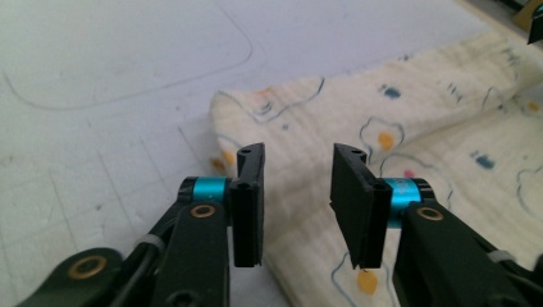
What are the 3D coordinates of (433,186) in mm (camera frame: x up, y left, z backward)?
(-20, -100, -170)

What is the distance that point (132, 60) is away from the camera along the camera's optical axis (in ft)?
0.553

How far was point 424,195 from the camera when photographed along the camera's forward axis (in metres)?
0.075

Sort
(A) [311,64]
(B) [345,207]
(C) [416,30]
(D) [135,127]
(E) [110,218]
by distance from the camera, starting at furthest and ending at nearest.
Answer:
(C) [416,30]
(A) [311,64]
(D) [135,127]
(E) [110,218]
(B) [345,207]

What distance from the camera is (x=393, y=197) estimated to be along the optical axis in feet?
0.242

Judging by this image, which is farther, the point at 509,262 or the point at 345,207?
the point at 345,207

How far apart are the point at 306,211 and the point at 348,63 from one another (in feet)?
0.494

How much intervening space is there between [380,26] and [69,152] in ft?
0.932

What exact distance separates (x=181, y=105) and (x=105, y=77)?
0.045 metres

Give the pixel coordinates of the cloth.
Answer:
(415,109)

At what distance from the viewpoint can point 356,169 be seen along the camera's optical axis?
0.082 metres

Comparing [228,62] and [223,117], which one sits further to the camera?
[228,62]

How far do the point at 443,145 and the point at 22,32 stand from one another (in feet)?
0.905

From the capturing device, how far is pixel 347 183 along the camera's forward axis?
0.084 meters

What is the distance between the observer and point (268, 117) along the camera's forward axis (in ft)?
0.539

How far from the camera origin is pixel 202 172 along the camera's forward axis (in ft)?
0.440

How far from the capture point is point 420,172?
0.570 ft

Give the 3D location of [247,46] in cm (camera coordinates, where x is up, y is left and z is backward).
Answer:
(7.9, 1.8, -20.4)
